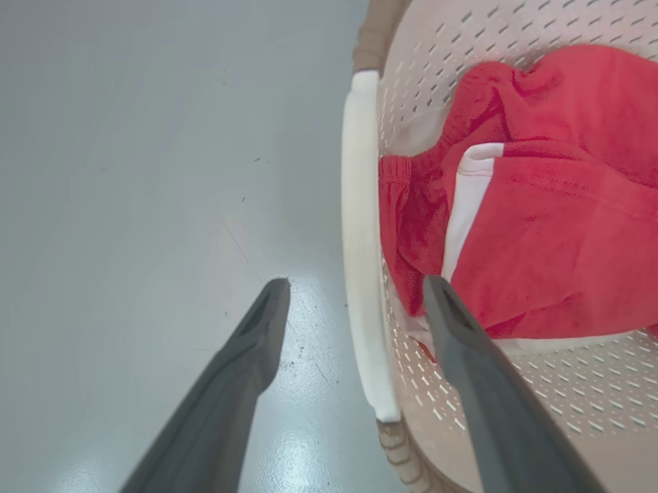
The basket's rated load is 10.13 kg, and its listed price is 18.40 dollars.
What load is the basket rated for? The basket is rated for a load of 10.13 kg.
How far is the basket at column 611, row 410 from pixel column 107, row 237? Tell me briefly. About 0.359 meters, straight-line.
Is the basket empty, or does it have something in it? It has something in it
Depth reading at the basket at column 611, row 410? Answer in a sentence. That's 0.178 meters.
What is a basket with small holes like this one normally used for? It is normally used for holding and carrying things such as laundry.
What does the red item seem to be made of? Soft fabric
